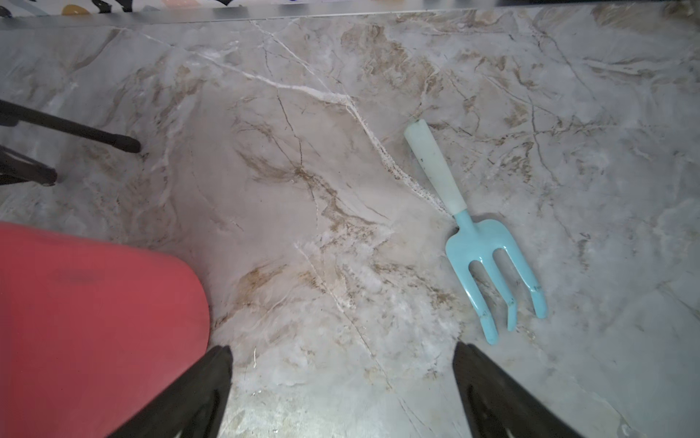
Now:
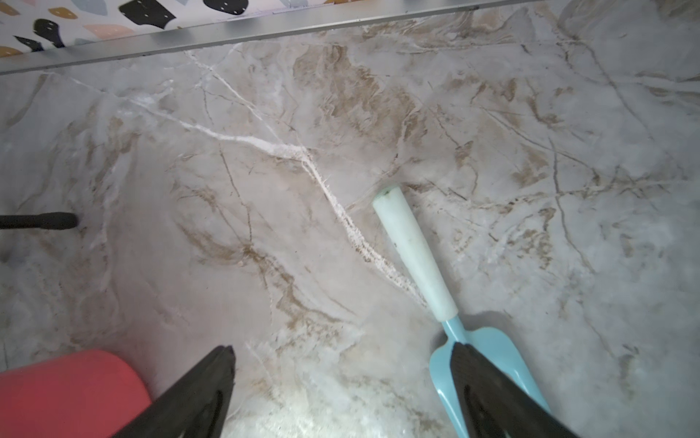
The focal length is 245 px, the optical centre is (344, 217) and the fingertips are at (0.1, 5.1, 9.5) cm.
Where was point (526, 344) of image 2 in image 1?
[515, 235]
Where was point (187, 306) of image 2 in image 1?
[242, 215]
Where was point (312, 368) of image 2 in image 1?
[350, 260]
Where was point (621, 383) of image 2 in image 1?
[579, 259]
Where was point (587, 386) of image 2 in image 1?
[557, 263]
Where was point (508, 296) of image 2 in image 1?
[501, 202]
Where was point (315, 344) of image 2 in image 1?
[354, 242]
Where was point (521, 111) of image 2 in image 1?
[509, 77]
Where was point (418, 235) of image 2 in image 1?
[439, 152]
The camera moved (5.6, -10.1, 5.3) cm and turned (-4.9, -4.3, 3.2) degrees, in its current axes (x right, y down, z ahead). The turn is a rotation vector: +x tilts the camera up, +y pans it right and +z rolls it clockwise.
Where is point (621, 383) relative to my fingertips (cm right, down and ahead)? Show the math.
Match in image 1: (579, 259)
Lens distortion: small
With the camera's turn undone = (579, 259) rotated by (4.9, 4.3, -3.2) degrees = (616, 226)
Parallax in y = 226 - 383 = -157 px
Pixels from centre = 226 - 217 = 9 px
Depth = (focal length * move down - pixels from centre * move ahead) / parallax = (245 * (-10.1) - 9 * 5.3) / (-157) = (-2474.5 - 47.7) / (-157) = -2522.2 / (-157) = 16.1 cm
Right of the camera: about 18.2 cm
Down from the camera: about 10.2 cm
From the fingertips = (right, down, depth) - fingertips = (18.2, 10.2, 16.1) - (0.1, 5.1, 9.5) = (18.1, 5.1, 6.6) cm
Would closing now pinch that exact spot? no
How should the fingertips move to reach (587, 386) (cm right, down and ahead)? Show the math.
Match in image 1: (557, 263)
Lens distortion: small
With the camera's turn undone = (557, 263) rotated by (4.9, 4.3, -3.2) degrees = (591, 231)
Parallax in y = 231 - 386 = -155 px
Pixels from centre = 231 - 217 = 14 px
Depth = (focal length * move down - pixels from centre * move ahead) / parallax = (245 * (-10.1) - 14 * 5.3) / (-155) = (-2474.5 - 74.2) / (-155) = -2548.7 / (-155) = 16.4 cm
Right of the camera: about 16.3 cm
Down from the camera: about 10.6 cm
From the fingertips = (right, down, depth) - fingertips = (16.3, 10.6, 16.4) - (0.1, 5.1, 9.5) = (16.2, 5.5, 6.9) cm
Would closing now pinch that exact spot? no
